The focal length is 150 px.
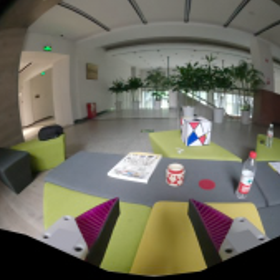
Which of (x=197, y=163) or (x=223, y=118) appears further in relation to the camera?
(x=223, y=118)

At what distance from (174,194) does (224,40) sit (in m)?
5.812

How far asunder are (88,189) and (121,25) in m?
4.569

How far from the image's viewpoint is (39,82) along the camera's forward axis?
5.709m

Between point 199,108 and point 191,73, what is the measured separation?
1910mm

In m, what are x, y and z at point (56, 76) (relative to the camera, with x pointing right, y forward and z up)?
(-3.036, 4.202, 2.264)

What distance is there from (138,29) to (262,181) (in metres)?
4.894

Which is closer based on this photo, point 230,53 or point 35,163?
point 35,163

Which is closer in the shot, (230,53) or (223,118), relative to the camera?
(223,118)

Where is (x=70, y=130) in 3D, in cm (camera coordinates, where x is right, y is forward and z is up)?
(-211.0, 401.8, 31.3)

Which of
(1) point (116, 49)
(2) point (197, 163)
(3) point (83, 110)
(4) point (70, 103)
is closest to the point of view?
(2) point (197, 163)

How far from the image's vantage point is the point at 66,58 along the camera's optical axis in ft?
12.794

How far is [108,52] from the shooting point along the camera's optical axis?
223.12 inches

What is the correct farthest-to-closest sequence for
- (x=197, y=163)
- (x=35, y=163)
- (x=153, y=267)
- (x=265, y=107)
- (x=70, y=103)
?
1. (x=70, y=103)
2. (x=265, y=107)
3. (x=35, y=163)
4. (x=197, y=163)
5. (x=153, y=267)

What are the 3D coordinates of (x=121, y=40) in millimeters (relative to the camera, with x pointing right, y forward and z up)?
(-777, 4439, 3706)

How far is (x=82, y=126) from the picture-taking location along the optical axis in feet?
13.989

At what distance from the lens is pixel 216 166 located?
833mm

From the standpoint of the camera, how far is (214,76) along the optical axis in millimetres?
3379

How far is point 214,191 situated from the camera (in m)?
0.609

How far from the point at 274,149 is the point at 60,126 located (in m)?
2.619

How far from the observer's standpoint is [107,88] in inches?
249.06

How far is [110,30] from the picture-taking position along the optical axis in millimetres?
3547

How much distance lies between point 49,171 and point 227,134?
3369 mm
